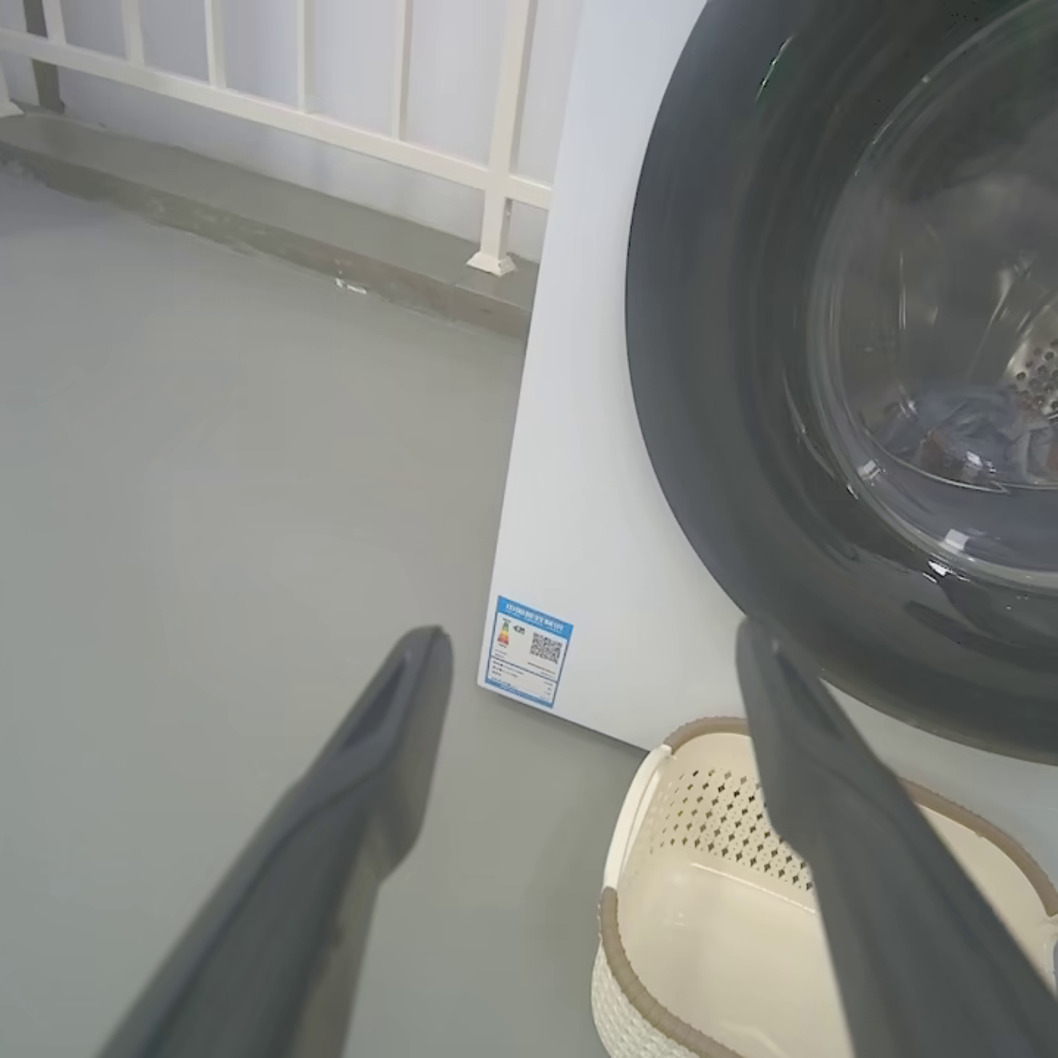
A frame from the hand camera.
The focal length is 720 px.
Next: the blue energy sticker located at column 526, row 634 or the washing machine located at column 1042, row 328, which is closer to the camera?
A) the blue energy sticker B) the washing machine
B)
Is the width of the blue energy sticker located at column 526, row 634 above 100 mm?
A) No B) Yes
A)
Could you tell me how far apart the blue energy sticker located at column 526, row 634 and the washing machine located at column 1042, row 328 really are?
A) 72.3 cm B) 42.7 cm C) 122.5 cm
B)
